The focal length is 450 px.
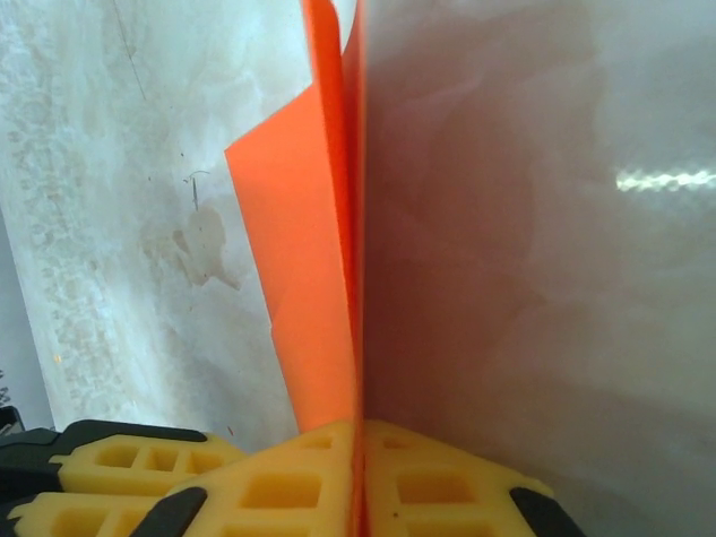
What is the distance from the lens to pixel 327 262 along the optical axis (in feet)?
0.337

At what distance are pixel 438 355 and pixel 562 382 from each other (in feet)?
0.077

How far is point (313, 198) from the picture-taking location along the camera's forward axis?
0.332 ft

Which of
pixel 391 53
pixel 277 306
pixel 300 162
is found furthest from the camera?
pixel 277 306

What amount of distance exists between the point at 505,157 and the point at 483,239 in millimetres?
14

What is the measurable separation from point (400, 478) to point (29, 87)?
0.334m

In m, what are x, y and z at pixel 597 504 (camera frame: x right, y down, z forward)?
(0.038, 0.037, 0.069)

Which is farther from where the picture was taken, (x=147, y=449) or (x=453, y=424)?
(x=147, y=449)

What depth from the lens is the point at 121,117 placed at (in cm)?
17.7

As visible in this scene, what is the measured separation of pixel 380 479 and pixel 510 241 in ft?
0.137

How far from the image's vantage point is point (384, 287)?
93 mm

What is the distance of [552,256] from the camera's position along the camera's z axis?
0.067 m

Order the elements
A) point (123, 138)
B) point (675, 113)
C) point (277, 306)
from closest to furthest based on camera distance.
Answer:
1. point (675, 113)
2. point (277, 306)
3. point (123, 138)

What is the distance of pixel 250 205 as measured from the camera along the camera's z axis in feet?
0.399

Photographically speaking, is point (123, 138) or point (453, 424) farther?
point (123, 138)

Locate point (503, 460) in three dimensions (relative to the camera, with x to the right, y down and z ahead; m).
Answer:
(0.027, 0.035, 0.080)

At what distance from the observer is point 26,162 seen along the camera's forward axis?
337 mm

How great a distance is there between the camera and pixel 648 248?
0.189 feet

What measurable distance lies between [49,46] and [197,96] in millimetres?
163

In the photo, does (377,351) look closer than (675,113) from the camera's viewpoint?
No

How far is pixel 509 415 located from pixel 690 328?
0.106 feet

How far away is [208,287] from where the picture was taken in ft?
0.497

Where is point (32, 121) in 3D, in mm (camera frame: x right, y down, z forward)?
(-218, -98, 295)
